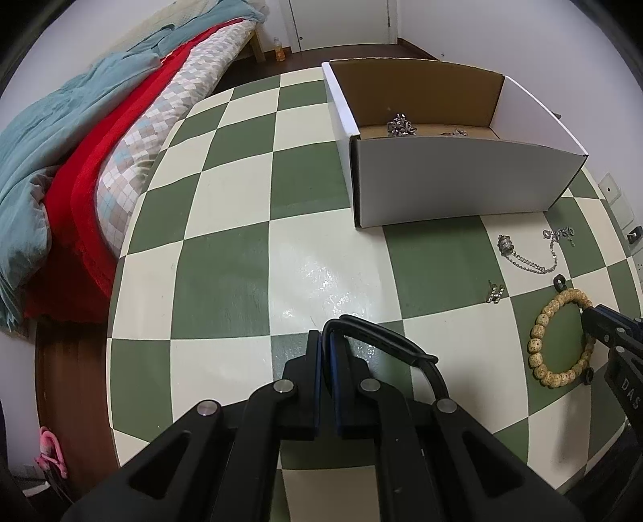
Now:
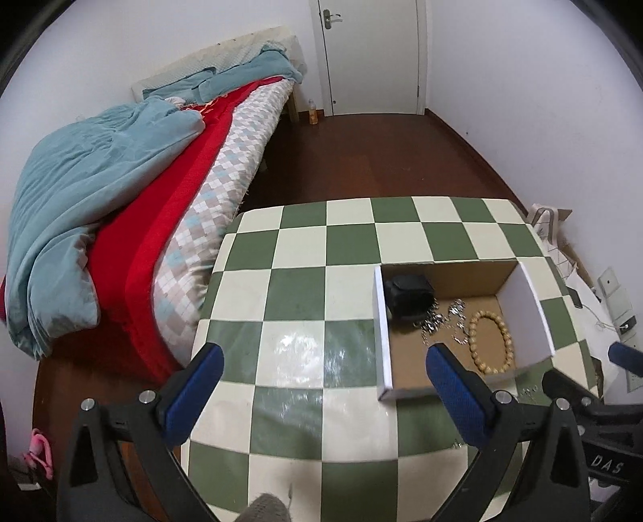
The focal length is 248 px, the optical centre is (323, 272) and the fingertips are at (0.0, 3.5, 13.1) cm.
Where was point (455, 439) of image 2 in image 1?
[490, 289]
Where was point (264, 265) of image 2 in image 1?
[209, 129]
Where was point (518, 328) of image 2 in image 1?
[527, 135]
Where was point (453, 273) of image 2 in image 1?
[426, 81]
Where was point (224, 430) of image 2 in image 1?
[145, 314]
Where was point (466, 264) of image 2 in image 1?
[439, 66]
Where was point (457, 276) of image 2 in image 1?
[433, 88]
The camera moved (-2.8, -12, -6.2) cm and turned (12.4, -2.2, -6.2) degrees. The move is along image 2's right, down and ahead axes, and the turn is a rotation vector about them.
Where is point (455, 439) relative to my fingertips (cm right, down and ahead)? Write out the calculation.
In image 1: (490, 289)
Lens distortion: too large to triangulate
Depth by eye ≈ 17.9 cm
Right of the camera ≈ 13.2 cm
Down from the camera ≈ 16.7 cm
From the fingertips = (right, down, depth) − fingertips = (13.2, 16.7, 17.9) − (0.0, 3.5, 13.1) = (13.2, 13.2, 4.8) cm
Between the fingers? no
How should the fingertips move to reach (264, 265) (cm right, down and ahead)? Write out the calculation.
In image 1: (209, 129)
Lens distortion: too large to triangulate
Depth by eye ≈ 33.7 cm
Right of the camera ≈ -8.2 cm
Down from the camera ≈ -1.0 cm
From the fingertips = (right, down, depth) − fingertips = (-8.2, -1.0, 33.7) − (0.0, 3.5, 13.1) = (-8.2, -4.5, 20.6) cm
Between the fingers? no
